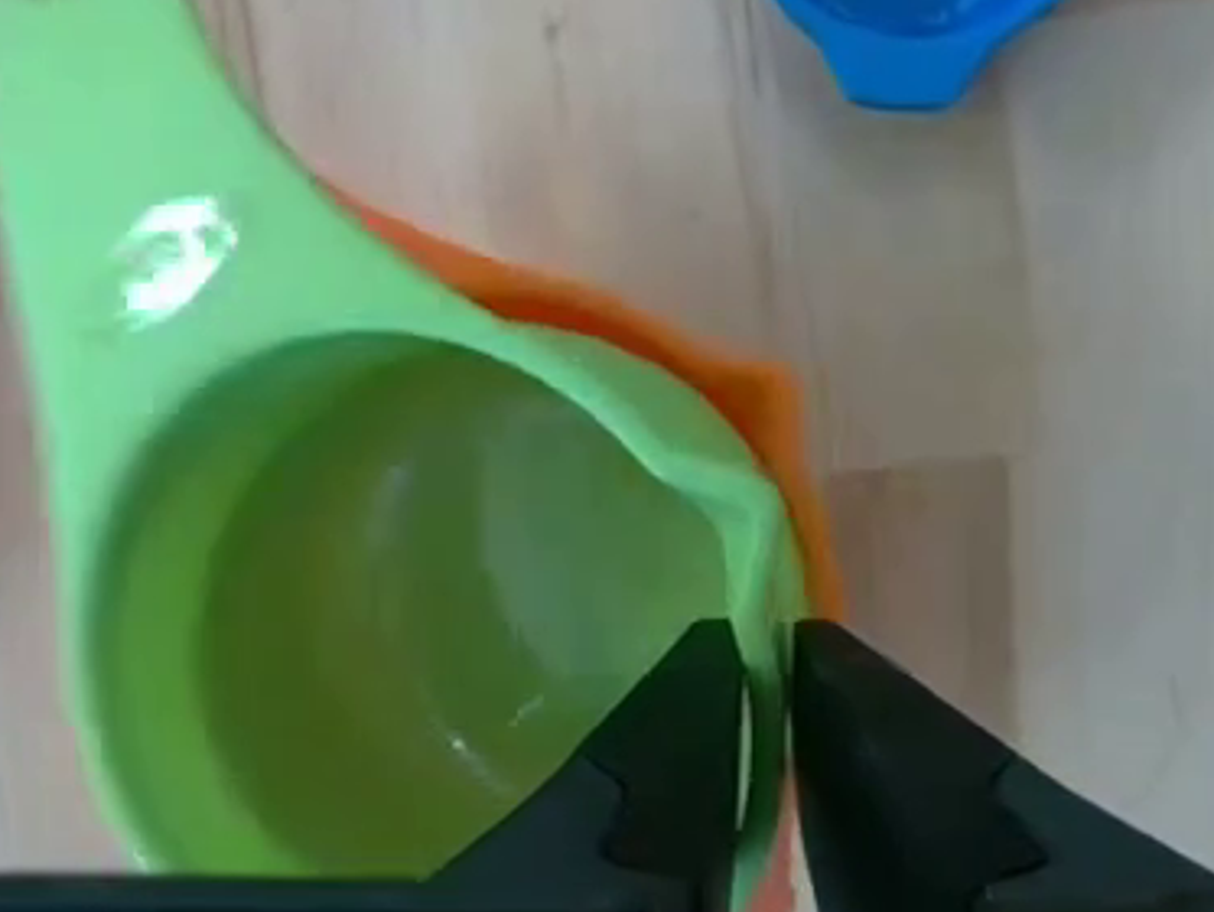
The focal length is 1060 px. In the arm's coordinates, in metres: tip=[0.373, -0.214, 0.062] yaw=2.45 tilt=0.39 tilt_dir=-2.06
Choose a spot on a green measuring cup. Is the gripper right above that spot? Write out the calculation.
Green measuring cup: at (385, 643)
Where the gripper would land: (776, 611)
Offset right in the picture ≈ -0.051 m
Offset up in the picture ≈ -0.001 m
Picture right, in the arm's axes = (cos(yaw), sin(yaw)) = (cos(2.45), sin(2.45)) = (-0.770, 0.638)
Picture up, in the arm's axes = (-sin(yaw), cos(yaw)) = (-0.638, -0.770)
Move = offset right * picture right + offset up * picture up = -0.051 * (-0.770, 0.638) + (-0.001) * (-0.638, -0.770) = (0.040, -0.032) m
Target = tip + move = (0.373, -0.214) + (0.040, -0.032) = (0.413, -0.246) m
Distance to move = sqrt(0.040^2 + (-0.032)^2) = 0.051 m
Lined up (within 0.02 m)? 0.051 >= 0.02, so no
